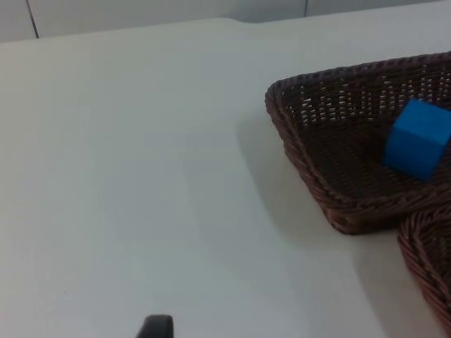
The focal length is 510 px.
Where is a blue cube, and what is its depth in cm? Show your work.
Location: (420, 135)
Endpoints: (404, 172), (432, 105)
Apparent size = sqrt((432 - 404)^2 + (172 - 105)^2) = 73 px
Actual size: about 6.7 cm
Depth = focal length * actual size / apparent size = 510 * 6.7 / 73 = 46.8 cm
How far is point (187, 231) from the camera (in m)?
0.495
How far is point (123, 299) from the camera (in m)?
0.449
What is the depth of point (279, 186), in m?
0.531
